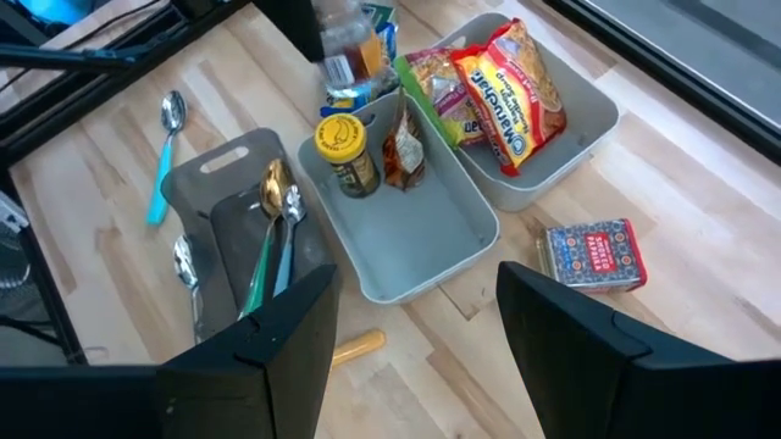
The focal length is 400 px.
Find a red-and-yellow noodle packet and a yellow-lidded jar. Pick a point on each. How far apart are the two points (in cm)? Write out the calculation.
Red-and-yellow noodle packet: at (500, 67), depth ~ 39.6 cm
Yellow-lidded jar: at (339, 133), depth ~ 37.4 cm
Offset in the image plane ~ 17.3 cm
Depth offset = 39.6 - 37.4 = 2.2 cm
Distance = sqrt(offset in the image plane**2 + depth offset**2) = sqrt(17.3**2 + 2.2**2) = 17.4 cm
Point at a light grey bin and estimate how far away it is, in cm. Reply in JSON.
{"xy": [416, 233], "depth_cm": 44.4}
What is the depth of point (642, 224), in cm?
41.5
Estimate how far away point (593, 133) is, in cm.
42.1
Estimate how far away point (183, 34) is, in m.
0.586
